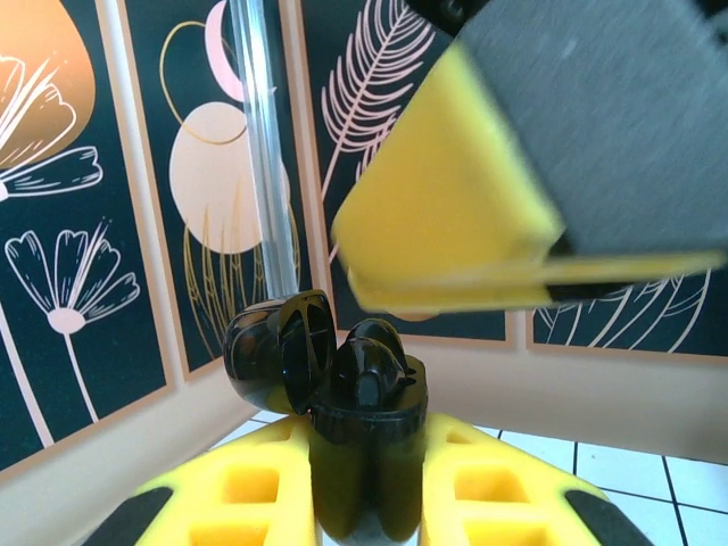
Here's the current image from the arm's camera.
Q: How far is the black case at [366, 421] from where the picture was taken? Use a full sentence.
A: In this image, the depth of the black case at [366, 421] is roughly 7.0 centimeters.
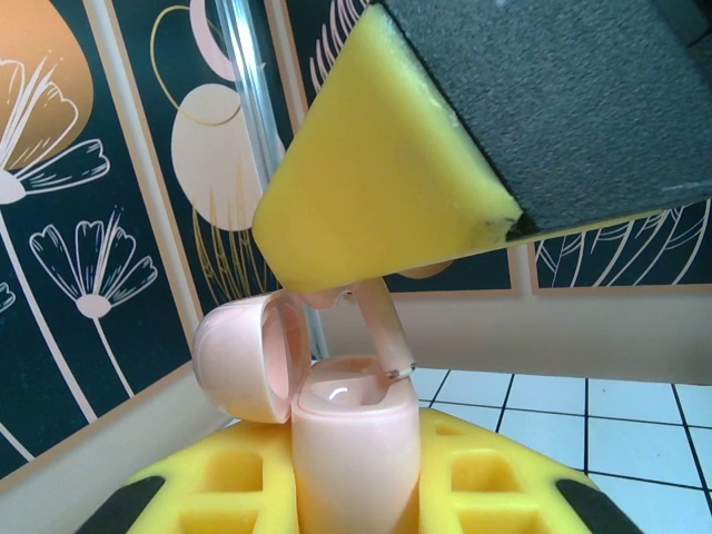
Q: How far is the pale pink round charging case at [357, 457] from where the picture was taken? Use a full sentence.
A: In this image, the depth of the pale pink round charging case at [357, 457] is roughly 6.1 centimeters.
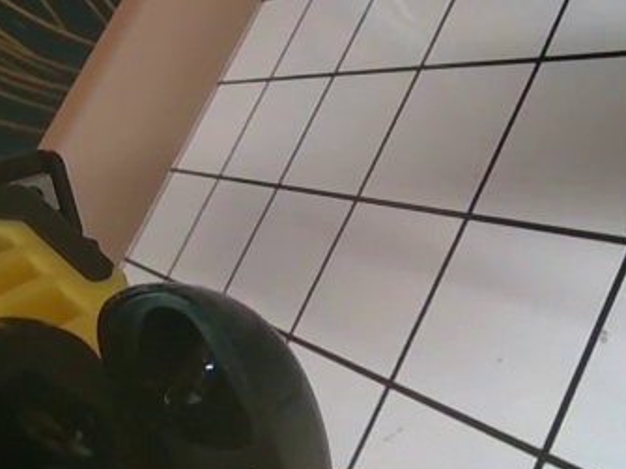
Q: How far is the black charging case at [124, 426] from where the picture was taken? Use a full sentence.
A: In this image, the depth of the black charging case at [124, 426] is roughly 8.7 centimeters.
